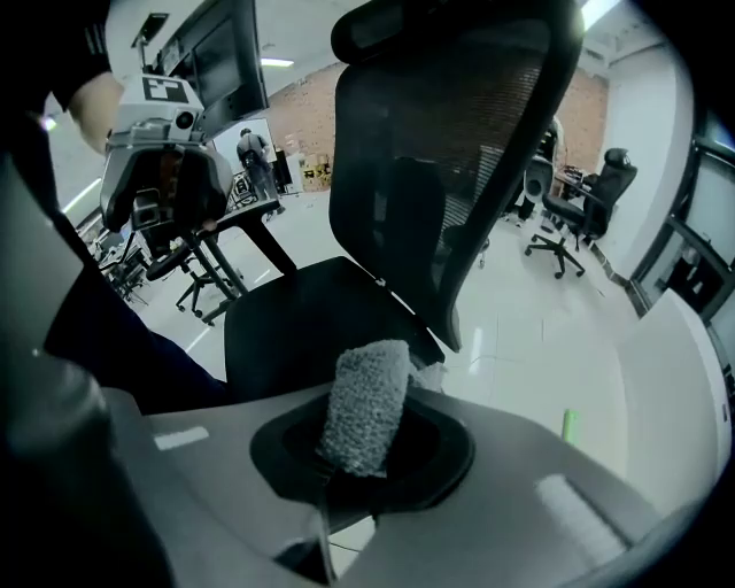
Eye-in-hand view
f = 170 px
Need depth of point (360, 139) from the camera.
Its depth is about 29.1 centimeters.
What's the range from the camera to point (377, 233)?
Close to 33.9 centimeters.
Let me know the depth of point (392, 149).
About 24.0 centimeters from the camera.
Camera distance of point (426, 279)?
Point (426, 279) sits about 26.1 centimeters away.
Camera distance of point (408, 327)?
Somewhere near 38.4 centimeters.
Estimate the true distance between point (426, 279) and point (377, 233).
Somewhere around 14.6 centimeters.
